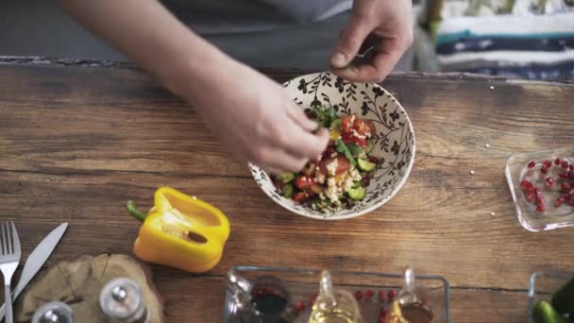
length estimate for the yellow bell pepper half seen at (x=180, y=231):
12.1cm
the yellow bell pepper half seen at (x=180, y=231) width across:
8.6cm
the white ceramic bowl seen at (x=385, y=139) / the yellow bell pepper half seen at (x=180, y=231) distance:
30.2cm
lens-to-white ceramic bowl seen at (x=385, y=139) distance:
110.4cm
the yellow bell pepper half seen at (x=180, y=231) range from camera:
98.9cm
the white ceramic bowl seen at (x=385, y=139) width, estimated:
22.0cm
